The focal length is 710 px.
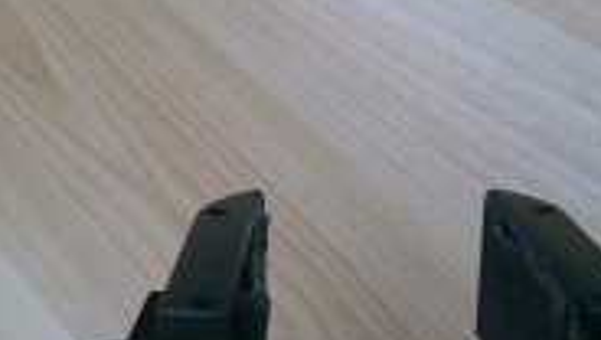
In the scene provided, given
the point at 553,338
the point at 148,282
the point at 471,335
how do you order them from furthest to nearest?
the point at 148,282 → the point at 471,335 → the point at 553,338

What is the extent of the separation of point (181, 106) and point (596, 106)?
10.2 centimetres

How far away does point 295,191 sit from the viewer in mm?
170

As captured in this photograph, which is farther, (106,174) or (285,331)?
(106,174)

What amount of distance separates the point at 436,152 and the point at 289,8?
0.059 meters

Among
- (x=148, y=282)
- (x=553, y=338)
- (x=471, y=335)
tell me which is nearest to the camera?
(x=553, y=338)

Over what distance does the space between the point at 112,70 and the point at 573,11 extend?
0.121m

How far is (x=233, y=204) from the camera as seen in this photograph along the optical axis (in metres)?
0.098

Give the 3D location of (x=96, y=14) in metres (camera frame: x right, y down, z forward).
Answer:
(-0.059, -0.045, 0.207)

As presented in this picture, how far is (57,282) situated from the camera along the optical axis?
0.571ft

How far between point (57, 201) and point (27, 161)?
0.016 metres

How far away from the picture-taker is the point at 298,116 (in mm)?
179

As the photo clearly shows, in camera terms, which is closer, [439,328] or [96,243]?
[439,328]

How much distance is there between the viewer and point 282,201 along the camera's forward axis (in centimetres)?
17.0

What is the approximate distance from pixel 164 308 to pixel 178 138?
0.116 meters

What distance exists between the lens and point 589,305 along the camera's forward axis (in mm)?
68

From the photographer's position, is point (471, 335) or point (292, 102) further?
point (292, 102)

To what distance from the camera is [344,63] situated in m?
0.182

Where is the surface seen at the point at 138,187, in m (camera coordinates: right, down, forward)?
(-0.041, 0.005, 0.180)

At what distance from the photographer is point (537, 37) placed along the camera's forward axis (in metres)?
0.173

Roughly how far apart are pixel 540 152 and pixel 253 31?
8.1cm

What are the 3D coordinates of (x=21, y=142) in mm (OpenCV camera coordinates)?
(-76, -7, 194)

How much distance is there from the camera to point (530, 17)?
6.90 inches
